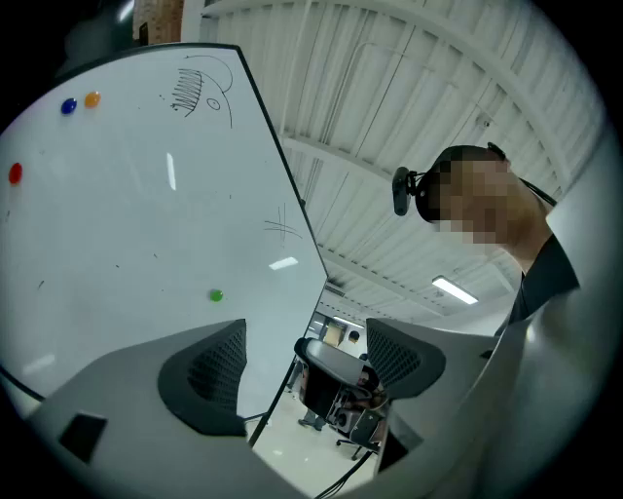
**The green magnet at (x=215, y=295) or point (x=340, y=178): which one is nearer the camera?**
The green magnet at (x=215, y=295) is nearer the lens.

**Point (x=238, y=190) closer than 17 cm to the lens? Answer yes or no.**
No

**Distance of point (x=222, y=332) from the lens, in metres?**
About 0.061 m from the camera.

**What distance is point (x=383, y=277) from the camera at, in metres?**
2.852 m or so.

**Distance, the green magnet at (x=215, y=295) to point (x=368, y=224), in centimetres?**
About 209.0 cm, straight-line.

